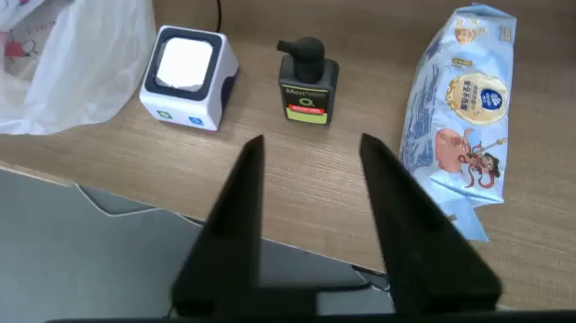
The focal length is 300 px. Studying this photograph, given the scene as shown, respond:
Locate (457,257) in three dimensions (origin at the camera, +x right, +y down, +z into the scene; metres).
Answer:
(0.042, 0.024, 0.075)

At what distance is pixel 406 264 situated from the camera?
81mm

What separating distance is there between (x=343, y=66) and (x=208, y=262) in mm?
423

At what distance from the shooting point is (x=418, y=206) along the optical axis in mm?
91

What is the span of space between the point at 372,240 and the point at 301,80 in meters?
0.213

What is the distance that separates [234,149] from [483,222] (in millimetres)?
334

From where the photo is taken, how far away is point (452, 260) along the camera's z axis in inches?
2.93

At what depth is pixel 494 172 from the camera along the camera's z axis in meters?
0.288

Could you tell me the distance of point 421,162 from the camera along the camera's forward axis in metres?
0.308

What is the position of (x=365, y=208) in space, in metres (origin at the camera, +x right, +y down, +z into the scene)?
(0.098, 0.061, 0.384)

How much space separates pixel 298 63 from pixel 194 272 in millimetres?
254

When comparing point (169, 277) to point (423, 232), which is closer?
point (423, 232)

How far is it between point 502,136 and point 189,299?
0.336 metres

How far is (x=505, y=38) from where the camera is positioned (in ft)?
1.085

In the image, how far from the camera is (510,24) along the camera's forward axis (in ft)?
1.097

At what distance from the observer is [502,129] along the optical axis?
30.1 centimetres

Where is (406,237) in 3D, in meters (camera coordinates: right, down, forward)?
(0.033, 0.021, 0.082)

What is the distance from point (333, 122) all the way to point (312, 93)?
104 mm

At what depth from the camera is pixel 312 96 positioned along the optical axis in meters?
0.332
